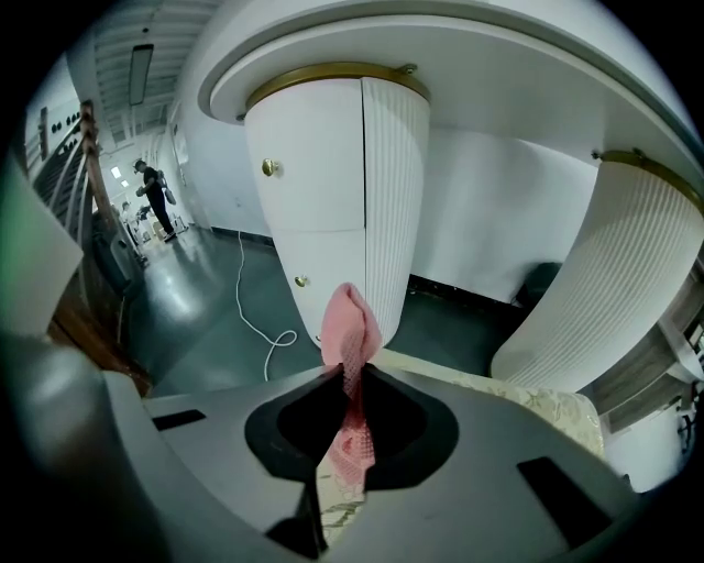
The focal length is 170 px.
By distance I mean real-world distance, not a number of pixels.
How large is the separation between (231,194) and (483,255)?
196.3 cm

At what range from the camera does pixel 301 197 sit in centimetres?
24.2

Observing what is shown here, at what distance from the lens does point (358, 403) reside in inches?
3.86

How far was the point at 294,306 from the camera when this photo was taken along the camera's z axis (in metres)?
0.803

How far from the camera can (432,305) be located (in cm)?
79.4

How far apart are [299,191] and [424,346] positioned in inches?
26.97

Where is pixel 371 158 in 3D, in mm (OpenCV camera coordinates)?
(25, -181, 210)

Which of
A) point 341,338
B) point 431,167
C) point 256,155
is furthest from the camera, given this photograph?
point 431,167

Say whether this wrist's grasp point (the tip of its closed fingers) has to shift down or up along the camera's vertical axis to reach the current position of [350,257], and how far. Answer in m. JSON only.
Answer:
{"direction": "up", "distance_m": 0.099}

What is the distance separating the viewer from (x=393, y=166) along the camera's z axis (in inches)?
9.04

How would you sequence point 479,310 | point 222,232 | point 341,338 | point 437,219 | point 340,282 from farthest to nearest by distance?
point 222,232
point 479,310
point 437,219
point 340,282
point 341,338

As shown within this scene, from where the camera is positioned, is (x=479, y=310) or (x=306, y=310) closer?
(x=306, y=310)

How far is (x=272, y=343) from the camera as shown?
2.113 feet

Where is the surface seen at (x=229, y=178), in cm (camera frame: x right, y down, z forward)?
(-112.3, -93.2, 113.8)

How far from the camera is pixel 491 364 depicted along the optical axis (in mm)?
481

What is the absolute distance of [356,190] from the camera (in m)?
0.235

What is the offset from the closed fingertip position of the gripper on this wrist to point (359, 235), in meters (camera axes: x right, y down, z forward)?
(0.015, -0.135, 0.179)

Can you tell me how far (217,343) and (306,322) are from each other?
54.5cm

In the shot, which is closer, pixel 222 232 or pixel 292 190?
pixel 292 190

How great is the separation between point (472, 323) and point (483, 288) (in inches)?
6.91

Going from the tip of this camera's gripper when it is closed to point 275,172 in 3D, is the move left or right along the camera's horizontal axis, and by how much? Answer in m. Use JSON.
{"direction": "left", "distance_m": 0.115}

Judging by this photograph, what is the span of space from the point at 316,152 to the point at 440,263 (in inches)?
27.86

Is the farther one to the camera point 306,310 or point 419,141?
point 306,310

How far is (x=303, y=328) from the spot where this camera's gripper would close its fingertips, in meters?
0.652

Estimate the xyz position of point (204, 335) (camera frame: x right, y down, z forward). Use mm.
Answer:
(-791, 283, 673)

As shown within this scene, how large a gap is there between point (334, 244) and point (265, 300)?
73.0 cm

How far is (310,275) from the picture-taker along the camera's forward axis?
349mm
